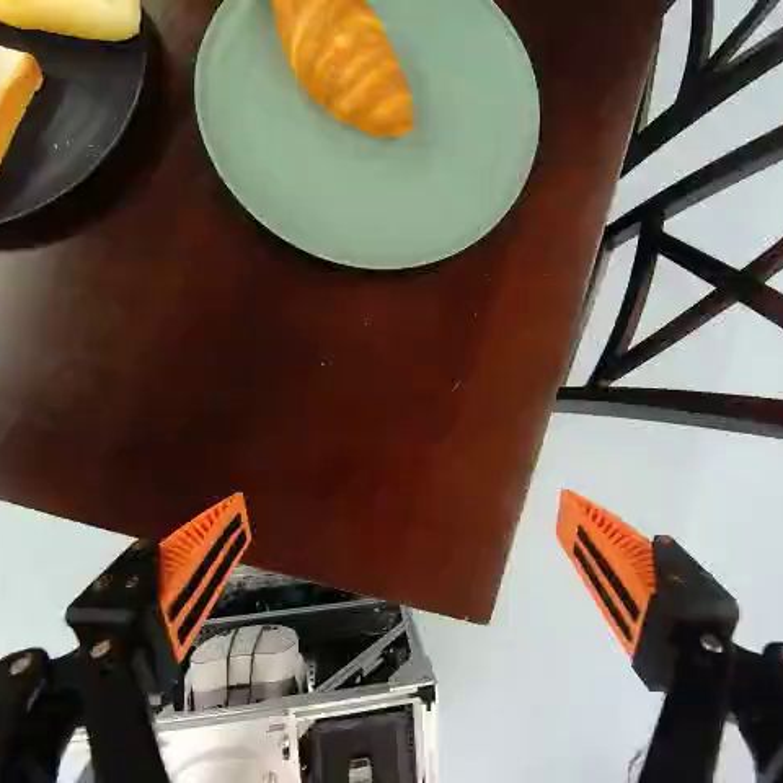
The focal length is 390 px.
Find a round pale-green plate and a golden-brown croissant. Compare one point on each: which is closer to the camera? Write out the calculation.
Round pale-green plate: at (460, 155), depth ≈ 30.9 cm
Golden-brown croissant: at (349, 67), depth ≈ 26.8 cm
Compare the depths: 26.8 < 30.9
Closer to the camera: golden-brown croissant
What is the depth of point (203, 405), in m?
0.289
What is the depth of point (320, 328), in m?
0.301
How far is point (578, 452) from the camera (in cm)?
107.7
